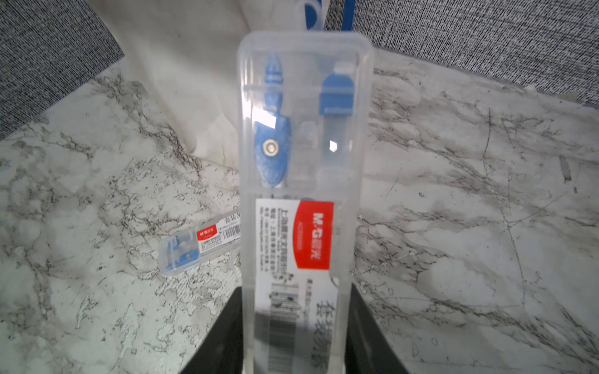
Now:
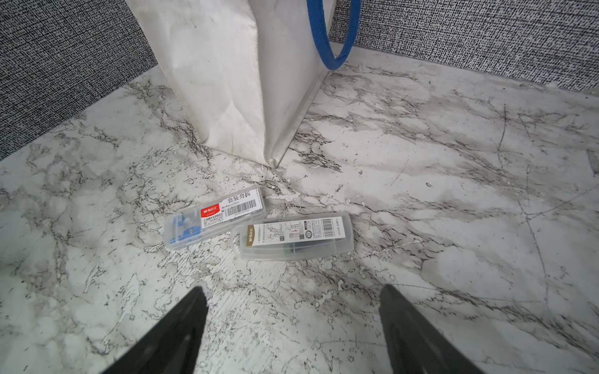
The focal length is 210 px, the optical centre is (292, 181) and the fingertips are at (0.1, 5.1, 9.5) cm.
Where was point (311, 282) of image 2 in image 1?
[315, 303]
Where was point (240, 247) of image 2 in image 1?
[241, 269]
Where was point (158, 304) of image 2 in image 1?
[161, 335]
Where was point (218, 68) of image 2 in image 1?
[206, 78]
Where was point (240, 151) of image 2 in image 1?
[232, 163]
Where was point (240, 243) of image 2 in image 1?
[241, 265]
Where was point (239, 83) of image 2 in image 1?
[230, 95]
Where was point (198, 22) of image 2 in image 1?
[182, 31]
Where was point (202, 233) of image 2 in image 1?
[201, 258]
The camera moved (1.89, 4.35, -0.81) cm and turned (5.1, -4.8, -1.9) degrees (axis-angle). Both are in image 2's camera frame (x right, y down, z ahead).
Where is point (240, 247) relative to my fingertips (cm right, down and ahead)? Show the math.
Match in image 1: (241, 269)
Lens distortion: small
Corrected for the turn = (241, 269) rotated by (-5.1, 4.8, 1.9) degrees = (254, 289)
Shift in y = 289 − 247 = 42 px
Pixels from centre = 289 − 181 = 108 px
Depth = (focal length × move down − pixels from centre × move ahead) / shift = (210 × 4.35 − 108 × (-0.81)) / 42 = (913.5 − (-87.48)) / 42 = 1000.98 / 42 = 23.8 cm
Right of the camera ≈ -5.9 cm
Down from the camera ≈ 6.9 cm
From the fingertips = (right, down, depth) − fingertips = (-5.9, 6.9, 23.8) − (0.1, 5.1, 9.5) = (-6.0, 1.8, 14.3) cm
Between the fingers? no
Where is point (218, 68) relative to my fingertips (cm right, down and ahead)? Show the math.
Match in image 1: (206, 78)
Lens distortion: small
Corrected for the turn = (206, 78) rotated by (-5.1, 4.8, 1.9) degrees = (232, 101)
Shift in y = 101 − 68 = 33 px
Pixels from centre = 101 − 181 = -80 px
Depth = (focal length × move down − pixels from centre × move ahead) / shift = (210 × 4.35 − (-80) × (-0.81)) / 33 = (913.5 − 64.8) / 33 = 848.7 / 33 = 25.7 cm
Right of the camera ≈ -9.0 cm
Down from the camera ≈ -13.0 cm
From the fingertips = (right, down, depth) − fingertips = (-9.0, -13.0, 25.7) − (0.1, 5.1, 9.5) = (-9.1, -18.1, 16.2) cm
Between the fingers? no
